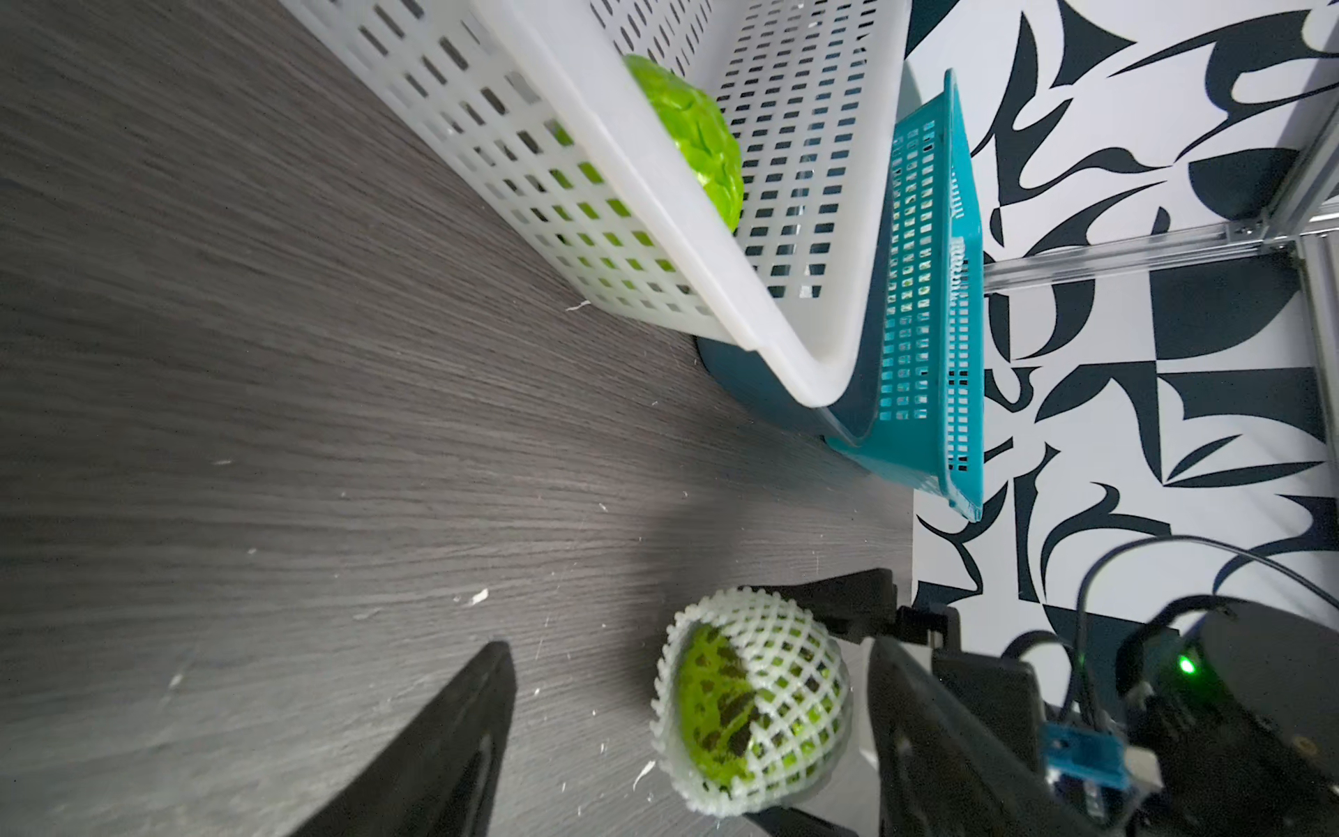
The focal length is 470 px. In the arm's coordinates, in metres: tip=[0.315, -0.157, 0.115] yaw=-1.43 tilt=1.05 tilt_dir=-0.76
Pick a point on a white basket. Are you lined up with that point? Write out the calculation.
White basket: pixel (816, 50)
Going straight down, the gripper lands at: (440, 588)
Offset right in the picture ≈ 0.149 m
Offset up in the picture ≈ 0.241 m
Picture right, in the arm's axes = (cos(yaw), sin(yaw)) = (cos(-1.43), sin(-1.43)) = (0.140, -0.990)
Picture up, in the arm's axes = (-sin(yaw), cos(yaw)) = (0.990, 0.140)
Move = offset right × picture right + offset up × picture up = 0.149 × (0.140, -0.990) + 0.241 × (0.990, 0.140) = (0.259, -0.114) m
Target = tip + move = (0.315, -0.157) + (0.259, -0.114) = (0.574, -0.271) m
Length of the move = √(0.259² + (-0.114)²) = 0.283 m
Lined up (within 0.02 m)? 0.283 ≥ 0.02, so no
